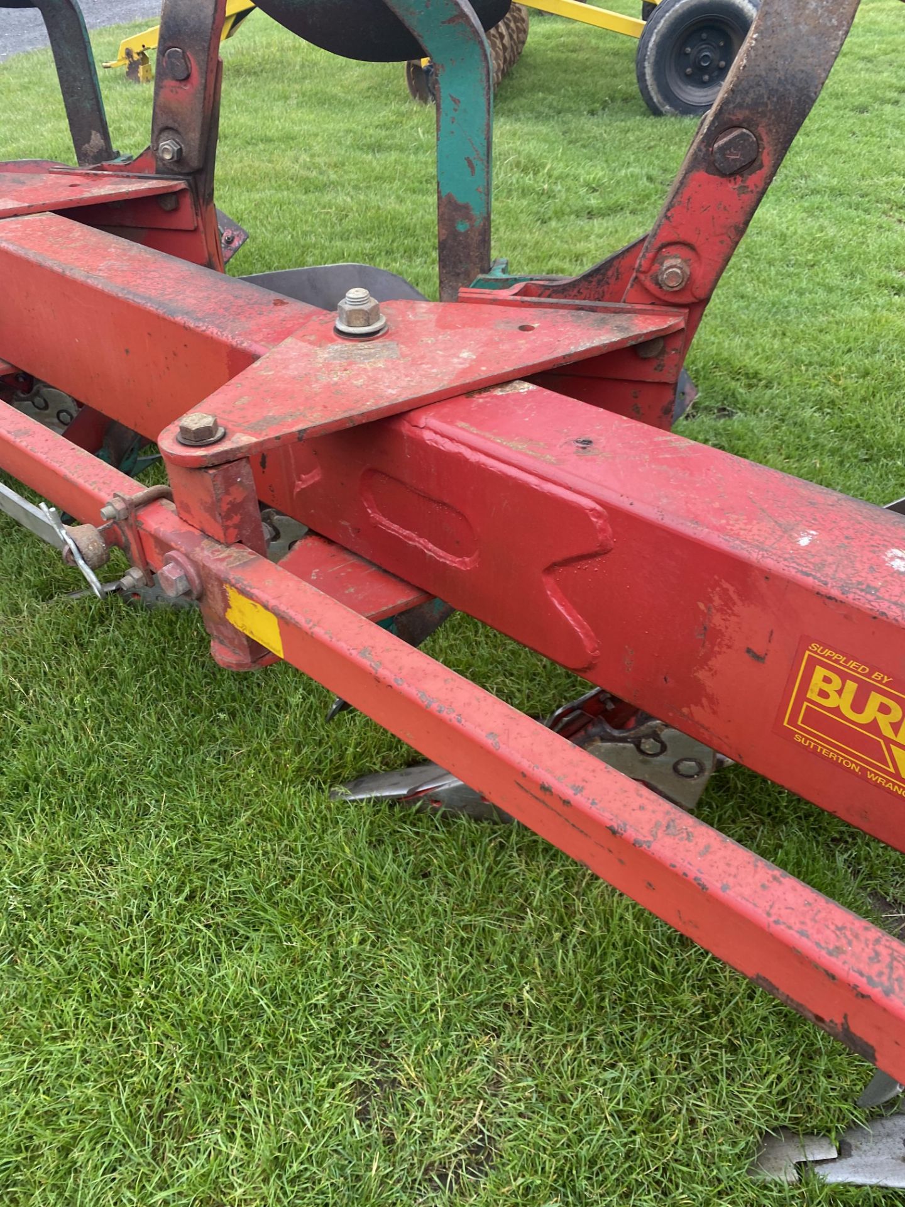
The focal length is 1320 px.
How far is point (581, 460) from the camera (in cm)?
99.7
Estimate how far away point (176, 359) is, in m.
1.288
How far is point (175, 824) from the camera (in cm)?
132.6
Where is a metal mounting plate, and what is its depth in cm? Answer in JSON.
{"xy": [401, 368], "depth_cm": 110.7}
